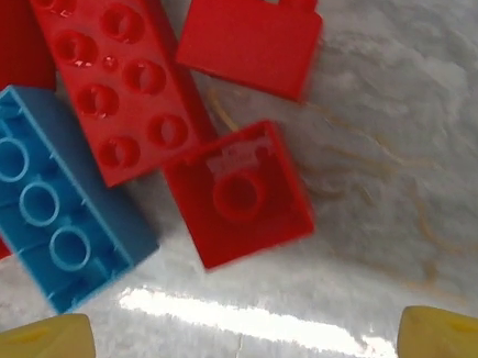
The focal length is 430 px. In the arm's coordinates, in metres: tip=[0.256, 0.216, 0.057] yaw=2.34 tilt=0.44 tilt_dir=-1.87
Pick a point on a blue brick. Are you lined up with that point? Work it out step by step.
Blue brick: pixel (77, 233)
Spot straight below the gripper: (275, 271)
Error right in the image ≈ -0.055 m
Error up in the image ≈ 0.015 m
Image right, in the arm's axes = (cos(yaw), sin(yaw)) = (cos(2.34), sin(2.34)) = (-0.696, 0.718)
Image up, in the arm's axes = (-sin(yaw), cos(yaw)) = (-0.718, -0.696)
Move = error right × image right + error up × image up = -0.055 × (-0.696, 0.718) + 0.015 × (-0.718, -0.696) = (0.028, -0.050) m
New position = tip + move = (0.256, 0.216) + (0.028, -0.050) = (0.284, 0.166) m
Distance to move = √(0.028² + (-0.050)²) = 0.057 m
Lined up (within 0.02 m)? 0.057 ≥ 0.02, so no
